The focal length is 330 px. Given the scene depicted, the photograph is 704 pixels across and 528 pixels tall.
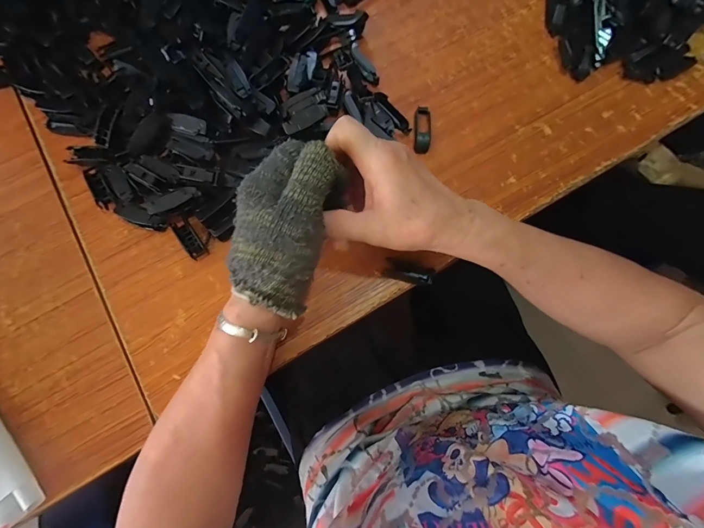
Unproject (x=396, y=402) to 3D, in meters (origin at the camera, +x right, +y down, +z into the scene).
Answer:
(0.060, 0.186, 0.451)

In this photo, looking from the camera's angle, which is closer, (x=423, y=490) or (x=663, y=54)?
(x=423, y=490)

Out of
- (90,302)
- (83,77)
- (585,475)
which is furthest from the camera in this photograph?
(83,77)

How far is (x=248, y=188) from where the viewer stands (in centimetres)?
24.3

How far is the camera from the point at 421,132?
365 mm

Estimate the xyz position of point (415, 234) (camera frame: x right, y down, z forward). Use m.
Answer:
(0.049, -0.022, 0.255)

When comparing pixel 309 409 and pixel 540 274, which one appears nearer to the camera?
pixel 540 274

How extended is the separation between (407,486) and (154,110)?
1.374ft

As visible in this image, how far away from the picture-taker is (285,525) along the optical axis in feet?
2.061

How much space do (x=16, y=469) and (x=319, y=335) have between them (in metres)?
0.264

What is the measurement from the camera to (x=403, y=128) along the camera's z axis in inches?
14.63

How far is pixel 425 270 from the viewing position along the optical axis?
32.8 centimetres

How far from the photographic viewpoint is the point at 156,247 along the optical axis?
1.118ft

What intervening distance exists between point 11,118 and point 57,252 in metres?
0.173

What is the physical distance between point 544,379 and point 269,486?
20.94 inches

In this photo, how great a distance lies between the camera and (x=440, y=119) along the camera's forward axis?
0.380m

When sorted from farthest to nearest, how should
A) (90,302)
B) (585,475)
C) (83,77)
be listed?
(83,77) → (90,302) → (585,475)

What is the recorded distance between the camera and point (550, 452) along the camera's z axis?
252mm

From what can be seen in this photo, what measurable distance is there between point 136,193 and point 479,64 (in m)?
0.413

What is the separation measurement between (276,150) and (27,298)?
0.298 metres

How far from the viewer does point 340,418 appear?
422 mm

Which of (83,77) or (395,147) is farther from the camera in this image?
(83,77)

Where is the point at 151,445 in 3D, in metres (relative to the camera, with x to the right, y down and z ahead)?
(-0.147, 0.133, 0.244)
